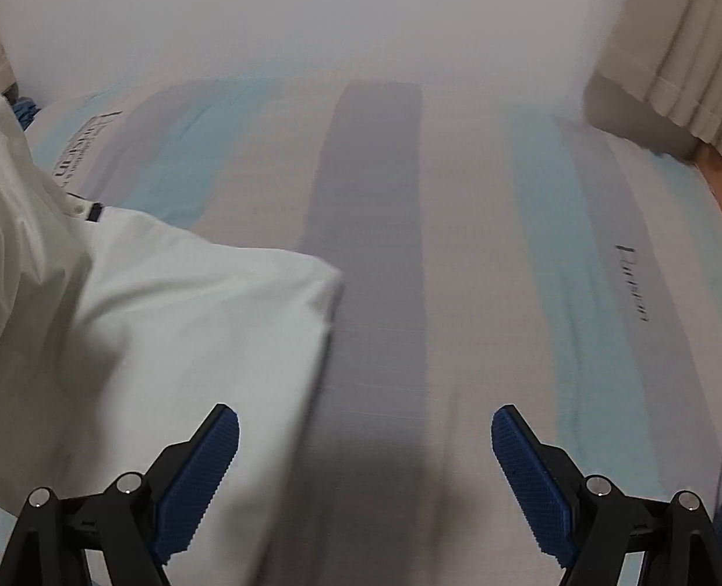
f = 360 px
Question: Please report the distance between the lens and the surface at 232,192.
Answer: about 42.1 centimeters

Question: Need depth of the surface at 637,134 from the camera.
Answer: about 67.8 centimeters

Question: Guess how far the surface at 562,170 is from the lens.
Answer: about 52.5 centimeters

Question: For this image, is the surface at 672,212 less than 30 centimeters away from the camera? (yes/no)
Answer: no

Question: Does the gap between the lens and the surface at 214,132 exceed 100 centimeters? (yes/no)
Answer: no

